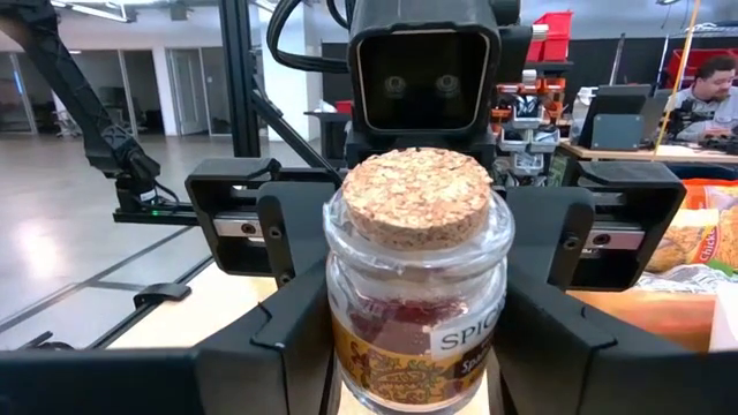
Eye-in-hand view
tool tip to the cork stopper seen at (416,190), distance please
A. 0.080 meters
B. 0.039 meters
B
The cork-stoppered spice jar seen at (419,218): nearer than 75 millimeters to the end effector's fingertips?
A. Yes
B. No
A
